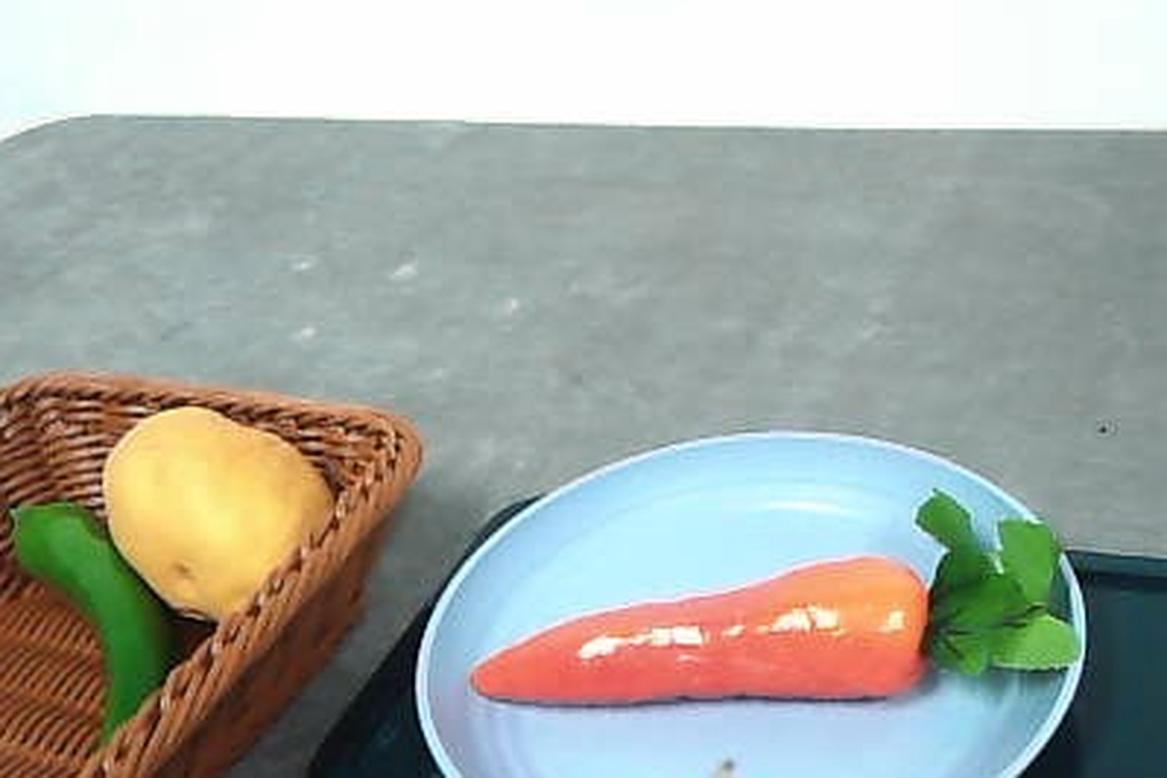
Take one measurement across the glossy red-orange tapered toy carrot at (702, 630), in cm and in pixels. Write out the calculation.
Real span: about 11.7 cm
Edge pixels: (532, 635), (924, 625)
Span in the image = sqrt((924 - 532)^2 + (635 - 625)^2) = 392 px
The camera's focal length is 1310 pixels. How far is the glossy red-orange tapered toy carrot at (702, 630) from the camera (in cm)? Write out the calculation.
Depth = focal length * real span / span in the image = 1310 * 11.7 / 392 = 39.1 cm
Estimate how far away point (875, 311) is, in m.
0.594
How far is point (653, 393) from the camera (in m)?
0.564
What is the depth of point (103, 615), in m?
0.431
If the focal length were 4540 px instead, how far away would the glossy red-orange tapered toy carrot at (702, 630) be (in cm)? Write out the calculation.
Depth = focal length * real span / span in the image = 4540 * 11.7 / 392 = 135.5 cm
